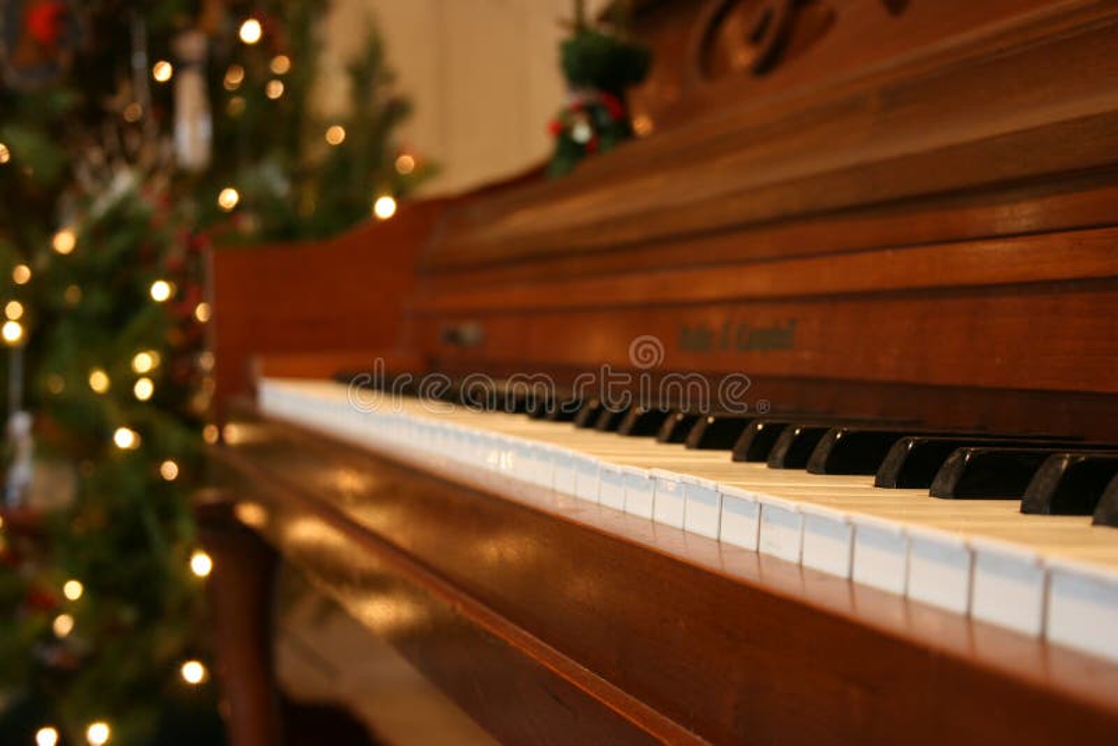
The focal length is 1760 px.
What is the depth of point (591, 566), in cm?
60.0
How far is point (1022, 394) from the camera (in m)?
0.675
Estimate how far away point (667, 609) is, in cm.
55.3
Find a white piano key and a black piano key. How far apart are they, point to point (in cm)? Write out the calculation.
White piano key: at (1008, 586), depth ≈ 44.4 cm
Black piano key: at (938, 450), depth ≈ 57.0 cm
Gap across the image ≈ 3.0 cm
Depth gap = 57.0 − 44.4 = 12.6 cm
Straight-line distance = √(gap across the image² + depth gap²) = √(3.0² + 12.6²) = 13.0 cm
